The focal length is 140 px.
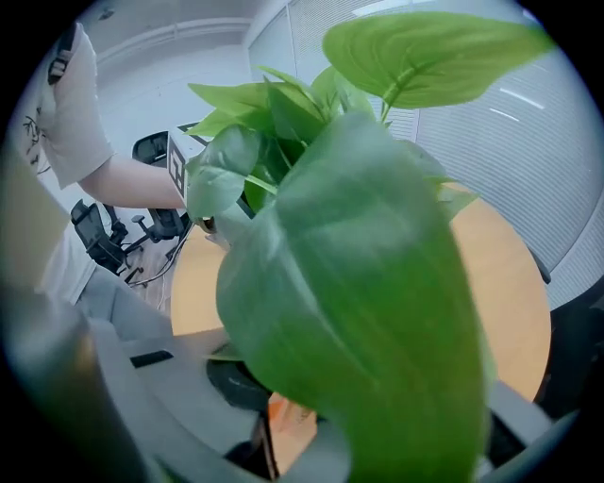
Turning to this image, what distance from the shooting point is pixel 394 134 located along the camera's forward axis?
666mm

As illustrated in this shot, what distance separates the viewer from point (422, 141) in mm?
562
